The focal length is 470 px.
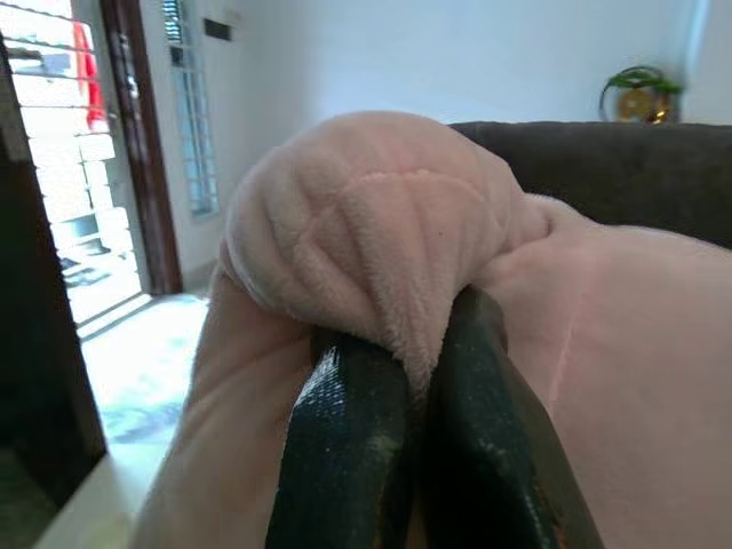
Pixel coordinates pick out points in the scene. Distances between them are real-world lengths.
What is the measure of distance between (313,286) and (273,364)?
3.8 centimetres

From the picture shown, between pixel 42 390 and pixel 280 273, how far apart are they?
1.070 m

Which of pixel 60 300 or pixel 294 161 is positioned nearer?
pixel 294 161

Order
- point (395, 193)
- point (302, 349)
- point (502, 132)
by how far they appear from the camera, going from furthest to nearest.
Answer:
point (502, 132), point (302, 349), point (395, 193)

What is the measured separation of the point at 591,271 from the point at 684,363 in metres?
0.028

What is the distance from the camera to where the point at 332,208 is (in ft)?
0.230

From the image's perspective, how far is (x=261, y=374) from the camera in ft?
0.337

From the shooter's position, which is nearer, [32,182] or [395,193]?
[395,193]

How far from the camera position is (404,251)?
0.067 meters

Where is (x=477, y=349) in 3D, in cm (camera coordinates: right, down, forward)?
(1.4, 1.1, 6.4)

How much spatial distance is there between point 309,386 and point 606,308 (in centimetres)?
7.3

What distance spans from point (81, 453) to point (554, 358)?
1.087 m

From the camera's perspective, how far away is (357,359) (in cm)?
6.3

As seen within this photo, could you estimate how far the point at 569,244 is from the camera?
119 millimetres

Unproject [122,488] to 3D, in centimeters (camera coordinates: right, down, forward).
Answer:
(-45.4, 39.9, 84.5)

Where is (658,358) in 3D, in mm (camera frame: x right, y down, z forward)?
(58, 18, 94)

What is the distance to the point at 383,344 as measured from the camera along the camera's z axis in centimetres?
6.5

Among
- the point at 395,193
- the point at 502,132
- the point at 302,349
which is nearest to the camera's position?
the point at 395,193

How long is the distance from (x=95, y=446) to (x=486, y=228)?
109.7 cm

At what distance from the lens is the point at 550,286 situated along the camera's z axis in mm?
104

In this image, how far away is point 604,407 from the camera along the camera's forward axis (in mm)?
88

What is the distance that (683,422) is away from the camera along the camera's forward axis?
84mm

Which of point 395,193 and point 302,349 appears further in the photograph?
point 302,349
